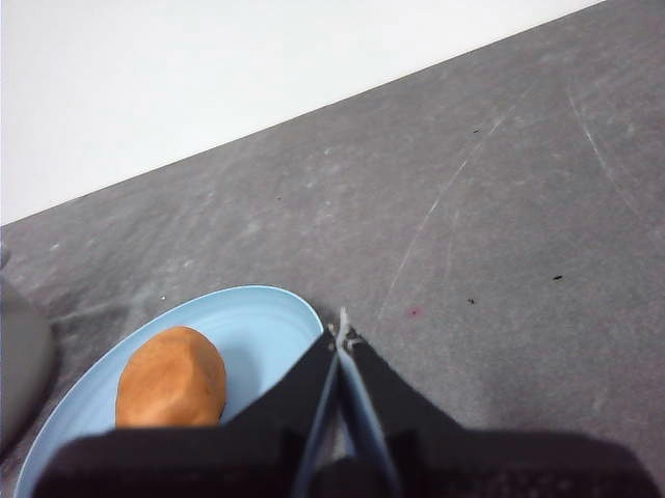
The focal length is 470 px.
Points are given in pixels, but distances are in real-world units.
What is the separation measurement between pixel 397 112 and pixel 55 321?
1.495ft

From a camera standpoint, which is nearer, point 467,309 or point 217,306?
point 467,309

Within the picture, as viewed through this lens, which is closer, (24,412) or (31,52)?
(24,412)

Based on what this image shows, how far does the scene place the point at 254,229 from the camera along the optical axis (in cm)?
48.3

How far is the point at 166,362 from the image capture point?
260mm

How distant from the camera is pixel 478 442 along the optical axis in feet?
0.185

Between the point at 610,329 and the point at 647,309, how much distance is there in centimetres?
2.2

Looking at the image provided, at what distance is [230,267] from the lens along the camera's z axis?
43.9 centimetres

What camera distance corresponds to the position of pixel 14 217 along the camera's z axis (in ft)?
2.882

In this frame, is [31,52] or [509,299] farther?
[31,52]

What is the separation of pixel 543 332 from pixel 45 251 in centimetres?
67.2

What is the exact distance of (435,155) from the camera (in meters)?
0.466

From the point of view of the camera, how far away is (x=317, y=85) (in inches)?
28.49

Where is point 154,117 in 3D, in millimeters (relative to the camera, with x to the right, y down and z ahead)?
(-303, -211, 764)

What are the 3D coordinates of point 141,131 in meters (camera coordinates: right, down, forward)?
(-0.329, -0.193, 0.778)

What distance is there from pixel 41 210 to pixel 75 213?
155 millimetres

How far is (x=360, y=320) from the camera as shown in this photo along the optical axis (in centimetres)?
31.6
